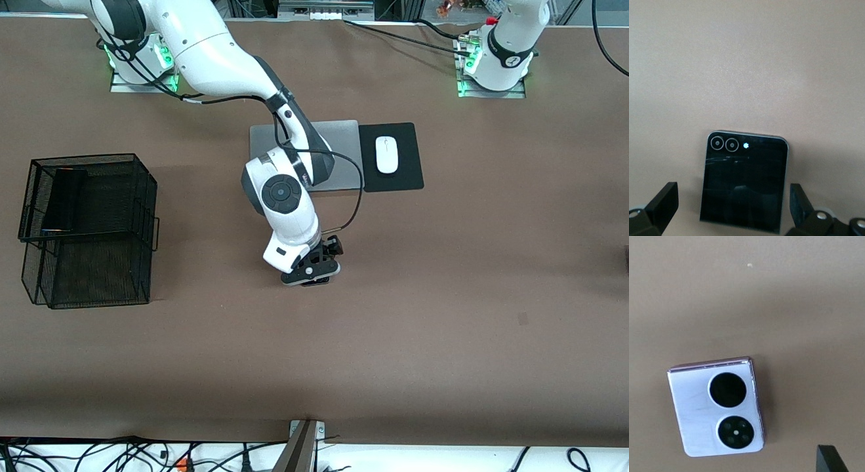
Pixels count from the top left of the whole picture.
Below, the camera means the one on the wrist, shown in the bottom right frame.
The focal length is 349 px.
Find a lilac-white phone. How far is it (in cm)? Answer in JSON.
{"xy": [716, 408], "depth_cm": 30.1}
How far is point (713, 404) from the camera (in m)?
0.301
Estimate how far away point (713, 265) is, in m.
0.294
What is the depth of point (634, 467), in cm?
34.2
